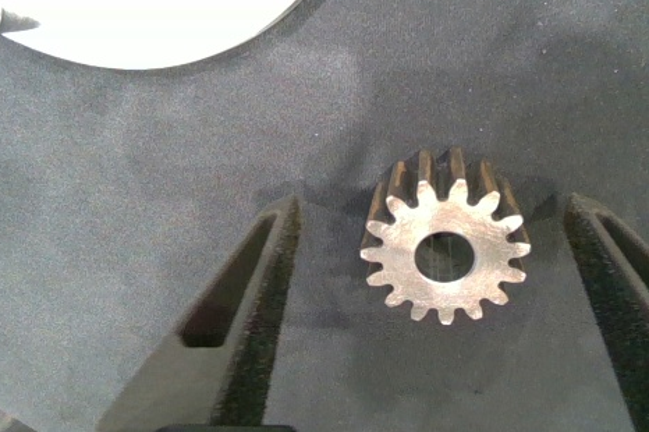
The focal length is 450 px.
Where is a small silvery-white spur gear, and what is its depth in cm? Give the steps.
Location: (414, 251)
Opposite edges: (368, 260), (520, 213)
Apparent size = √((520 - 368)² + (260 - 213)²) = 159 px
Physical size ≈ 3.8 cm
Depth = focal length × physical size / apparent size = 450 × 3.8 / 159 = 10.8 cm
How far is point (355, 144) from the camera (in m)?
0.127
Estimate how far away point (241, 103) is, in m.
0.124
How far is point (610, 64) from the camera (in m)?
0.112
